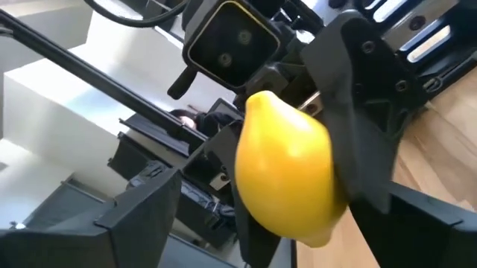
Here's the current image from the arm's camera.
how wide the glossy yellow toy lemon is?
around 3.6 centimeters

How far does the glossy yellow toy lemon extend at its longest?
around 5.8 centimeters

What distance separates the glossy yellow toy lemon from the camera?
around 8.0 centimeters

